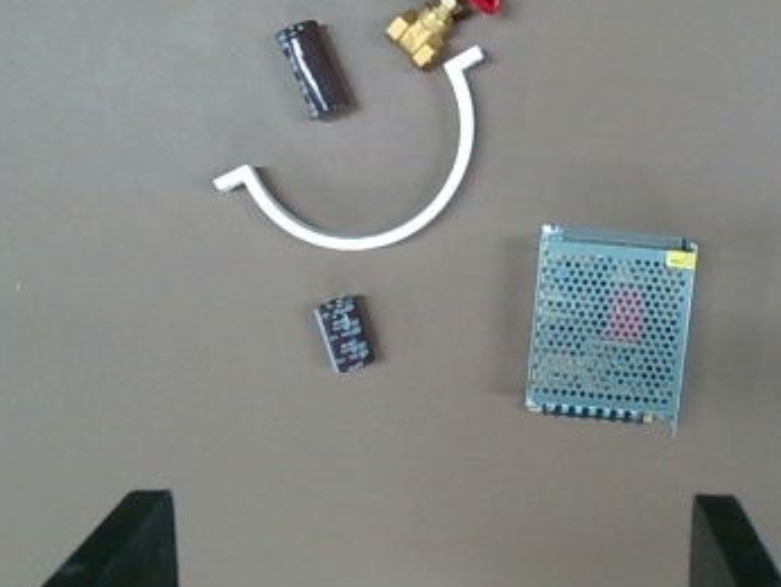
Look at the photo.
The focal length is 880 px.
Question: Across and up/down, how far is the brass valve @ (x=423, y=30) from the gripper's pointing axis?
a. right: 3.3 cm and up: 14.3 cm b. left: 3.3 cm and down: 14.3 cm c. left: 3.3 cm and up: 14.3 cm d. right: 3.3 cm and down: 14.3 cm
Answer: c.

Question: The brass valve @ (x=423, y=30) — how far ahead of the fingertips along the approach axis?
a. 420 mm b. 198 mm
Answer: a.

